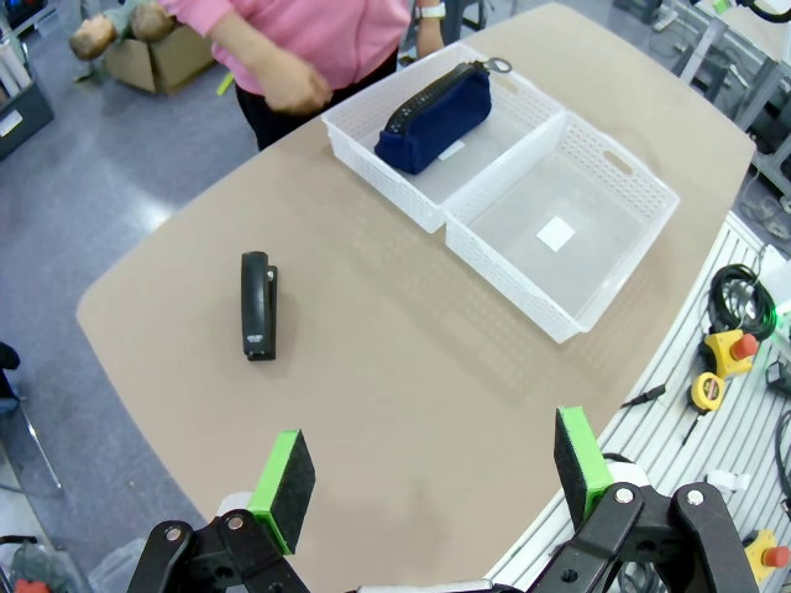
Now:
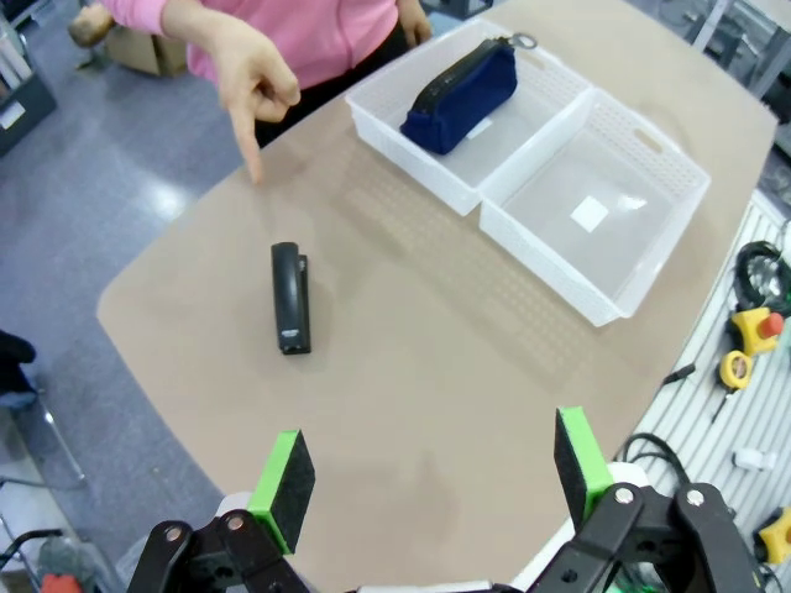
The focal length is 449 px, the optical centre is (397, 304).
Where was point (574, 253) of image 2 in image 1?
[538, 271]
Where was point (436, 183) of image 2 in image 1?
[405, 201]
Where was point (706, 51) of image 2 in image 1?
[693, 82]
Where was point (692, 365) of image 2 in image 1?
[663, 386]
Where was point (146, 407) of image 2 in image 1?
[125, 419]
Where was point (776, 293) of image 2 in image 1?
[752, 316]
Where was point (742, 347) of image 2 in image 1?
[714, 369]
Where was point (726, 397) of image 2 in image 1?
[697, 418]
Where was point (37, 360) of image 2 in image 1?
[21, 367]
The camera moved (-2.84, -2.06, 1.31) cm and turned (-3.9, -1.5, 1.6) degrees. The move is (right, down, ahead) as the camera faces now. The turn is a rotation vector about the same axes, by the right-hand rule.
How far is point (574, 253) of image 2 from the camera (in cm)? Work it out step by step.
Match in image 1: (538, 271)
Lens distortion: too large to triangulate
Depth by eye ~ 53.6 cm
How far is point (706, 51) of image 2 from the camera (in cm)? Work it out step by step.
Match in image 1: (693, 82)
Lens distortion: too large to triangulate
Depth by eye ~ 185.6 cm
